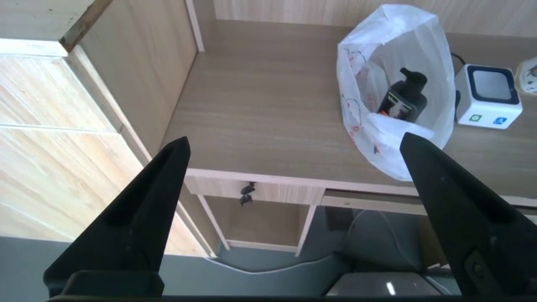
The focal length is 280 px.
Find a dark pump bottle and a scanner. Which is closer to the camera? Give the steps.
Dark pump bottle: pixel (404, 91), depth ≈ 46.7 cm
Scanner: pixel (492, 86), depth ≈ 54.2 cm
Comparison: 46.7 < 54.2
Answer: dark pump bottle
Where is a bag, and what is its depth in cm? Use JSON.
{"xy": [368, 137], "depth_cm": 47.9}
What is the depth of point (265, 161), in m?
0.518
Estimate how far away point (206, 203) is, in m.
0.729
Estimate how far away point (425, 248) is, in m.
1.096
